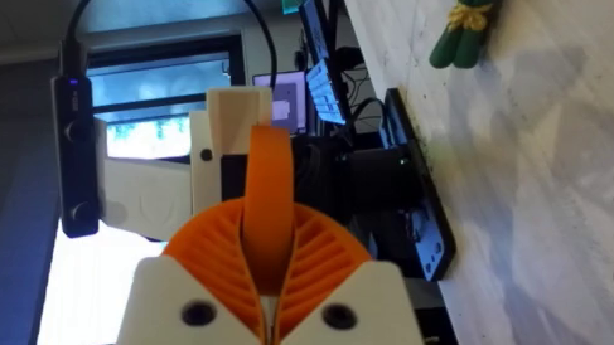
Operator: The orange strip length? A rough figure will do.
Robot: 6 cm
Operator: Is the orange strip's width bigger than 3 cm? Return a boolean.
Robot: false
